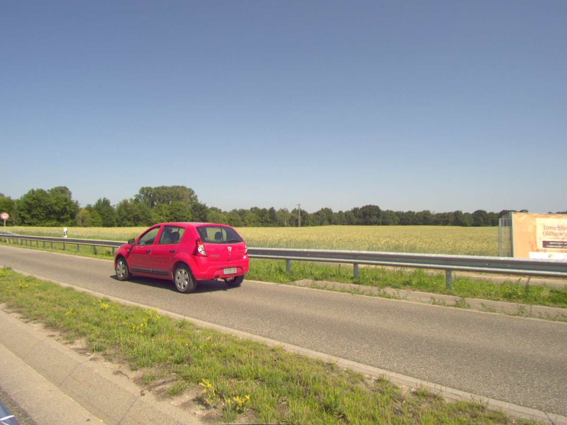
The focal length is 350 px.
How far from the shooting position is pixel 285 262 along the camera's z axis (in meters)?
9.65

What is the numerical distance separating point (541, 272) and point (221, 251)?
224 inches

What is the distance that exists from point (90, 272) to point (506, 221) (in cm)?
1548

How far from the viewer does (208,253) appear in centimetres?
689

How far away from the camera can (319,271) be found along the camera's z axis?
36.9 ft

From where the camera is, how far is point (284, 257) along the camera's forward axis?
965cm

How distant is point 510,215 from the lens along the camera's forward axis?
12.4m

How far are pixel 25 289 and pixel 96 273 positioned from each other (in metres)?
4.36

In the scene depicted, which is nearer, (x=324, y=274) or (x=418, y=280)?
(x=418, y=280)

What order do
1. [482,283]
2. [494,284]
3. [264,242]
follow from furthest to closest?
[482,283] → [494,284] → [264,242]

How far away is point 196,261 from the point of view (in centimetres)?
702

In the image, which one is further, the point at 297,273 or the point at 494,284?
the point at 297,273

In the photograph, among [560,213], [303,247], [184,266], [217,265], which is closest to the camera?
[217,265]

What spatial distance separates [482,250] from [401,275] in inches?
305

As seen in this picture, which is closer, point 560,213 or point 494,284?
point 494,284

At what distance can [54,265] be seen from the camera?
1444 centimetres

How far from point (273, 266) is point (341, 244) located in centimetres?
1244

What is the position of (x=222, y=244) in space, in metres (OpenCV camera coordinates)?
(-1.21, 0.61, 6.82)

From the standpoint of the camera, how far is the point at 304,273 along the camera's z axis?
1065cm

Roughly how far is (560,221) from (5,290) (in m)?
16.1

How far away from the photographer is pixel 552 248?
40.6 ft

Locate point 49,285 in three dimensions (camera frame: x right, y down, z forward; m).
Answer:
(-6.20, 1.89, 8.95)

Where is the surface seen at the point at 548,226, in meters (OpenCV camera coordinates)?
(8.80, 0.47, 12.47)
